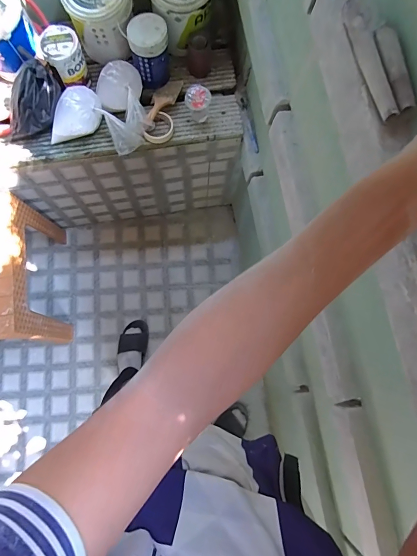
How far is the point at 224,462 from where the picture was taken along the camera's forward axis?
42.9cm

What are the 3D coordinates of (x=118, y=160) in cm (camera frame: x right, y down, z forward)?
(-28.9, -37.3, 106.3)

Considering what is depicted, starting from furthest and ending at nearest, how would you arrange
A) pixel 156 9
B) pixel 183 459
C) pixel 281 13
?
pixel 156 9 > pixel 281 13 > pixel 183 459

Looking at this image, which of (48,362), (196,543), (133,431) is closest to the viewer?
(133,431)

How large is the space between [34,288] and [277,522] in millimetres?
1372

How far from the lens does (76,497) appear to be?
19.7 centimetres

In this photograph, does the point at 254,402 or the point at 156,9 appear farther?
the point at 254,402

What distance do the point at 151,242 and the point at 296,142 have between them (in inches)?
35.49

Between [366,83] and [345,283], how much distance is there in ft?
0.989

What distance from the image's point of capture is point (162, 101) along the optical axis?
39.24 inches

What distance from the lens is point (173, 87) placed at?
1025 mm

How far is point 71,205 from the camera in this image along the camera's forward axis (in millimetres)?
1297

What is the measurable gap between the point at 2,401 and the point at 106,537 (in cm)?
140.9

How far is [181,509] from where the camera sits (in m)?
0.355

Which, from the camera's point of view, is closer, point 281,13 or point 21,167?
point 281,13

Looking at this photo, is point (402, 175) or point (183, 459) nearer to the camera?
point (402, 175)

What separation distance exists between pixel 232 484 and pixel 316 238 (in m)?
0.282

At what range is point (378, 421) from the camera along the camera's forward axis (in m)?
0.599

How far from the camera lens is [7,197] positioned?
1.047 m

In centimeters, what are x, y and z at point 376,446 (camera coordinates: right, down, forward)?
(28.2, 28.4, 60.2)

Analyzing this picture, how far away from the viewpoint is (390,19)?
1.355ft

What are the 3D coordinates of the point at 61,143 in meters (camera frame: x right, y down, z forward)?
(-0.442, -0.405, 0.993)

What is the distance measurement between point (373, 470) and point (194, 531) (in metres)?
0.401
